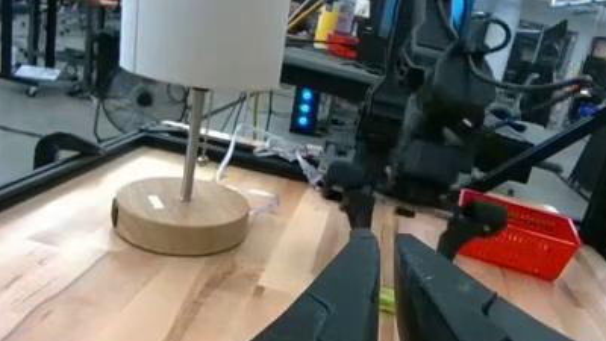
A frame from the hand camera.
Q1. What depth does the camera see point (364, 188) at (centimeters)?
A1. 51.2 cm

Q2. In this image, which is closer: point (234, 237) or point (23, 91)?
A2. point (234, 237)

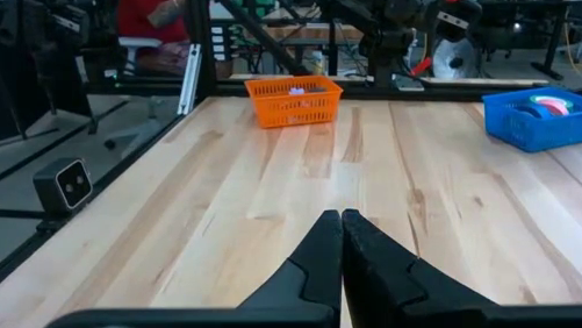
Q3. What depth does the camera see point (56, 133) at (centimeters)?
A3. 280.4 cm

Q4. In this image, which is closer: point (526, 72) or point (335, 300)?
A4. point (335, 300)

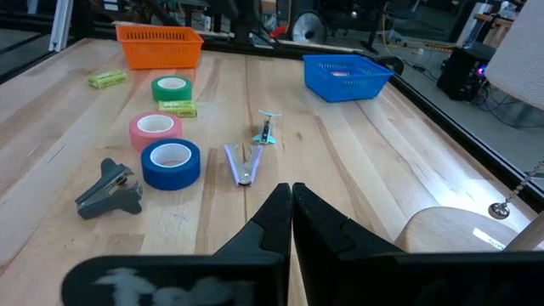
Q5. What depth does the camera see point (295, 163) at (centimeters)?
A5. 35.1 cm

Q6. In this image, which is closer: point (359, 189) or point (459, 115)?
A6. point (359, 189)

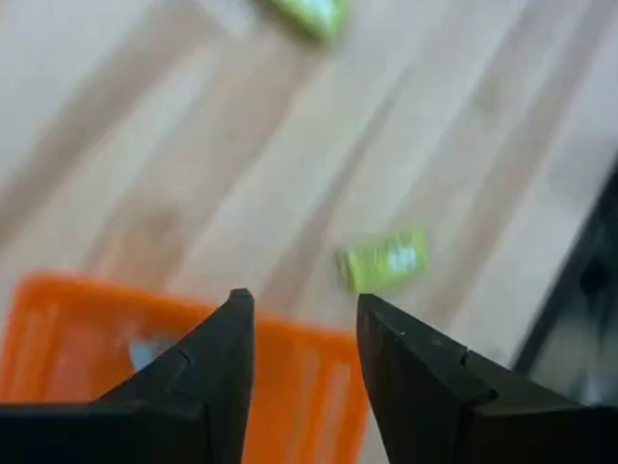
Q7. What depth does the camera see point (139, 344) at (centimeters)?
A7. 24.0 cm

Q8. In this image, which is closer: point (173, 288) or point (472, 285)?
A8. point (173, 288)

